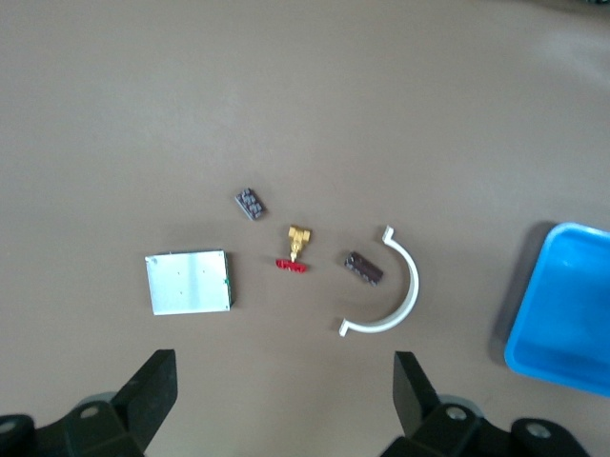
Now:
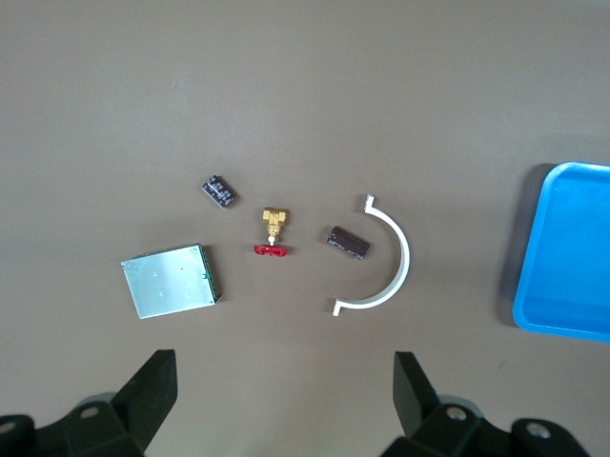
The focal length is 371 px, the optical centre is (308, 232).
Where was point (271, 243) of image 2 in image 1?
[292, 258]
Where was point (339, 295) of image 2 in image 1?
[347, 316]
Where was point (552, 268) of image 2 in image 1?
[543, 317]
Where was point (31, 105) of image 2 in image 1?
[84, 97]
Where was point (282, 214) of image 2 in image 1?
[307, 233]
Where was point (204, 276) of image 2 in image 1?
[224, 281]
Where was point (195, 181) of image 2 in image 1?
[229, 190]
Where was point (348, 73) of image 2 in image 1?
[385, 115]
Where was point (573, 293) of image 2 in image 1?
[559, 342]
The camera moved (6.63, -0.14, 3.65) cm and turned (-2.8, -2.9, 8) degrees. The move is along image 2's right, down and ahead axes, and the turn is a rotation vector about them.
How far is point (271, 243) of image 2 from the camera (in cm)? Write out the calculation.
Same point in image 1: (292, 258)
Lens distortion: small
Without the rotation = (292, 258) rotated by (2.8, 2.9, -8) degrees = (313, 241)
Parallax in x = 313 - 271 = 42 px
Pixels from centre = 313 - 308 = 5 px
Depth = (focal length * move right - pixels from centre * move ahead) / parallax = (371 * 6.63 - 5 * 3.65) / 42 = (2459.73 - 18.25) / 42 = 2441.48 / 42 = 58.1 cm
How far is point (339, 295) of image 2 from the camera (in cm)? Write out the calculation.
Same point in image 1: (347, 316)
Lens distortion: small
Without the rotation = (347, 316) rotated by (2.8, 2.9, -8) degrees = (376, 290)
Parallax in x = 376 - 339 = 37 px
Pixels from centre = 376 - 308 = 68 px
Depth = (focal length * move right - pixels from centre * move ahead) / parallax = (371 * 6.63 - 68 * 3.65) / 37 = (2459.73 - 248.2) / 37 = 2211.53 / 37 = 59.8 cm
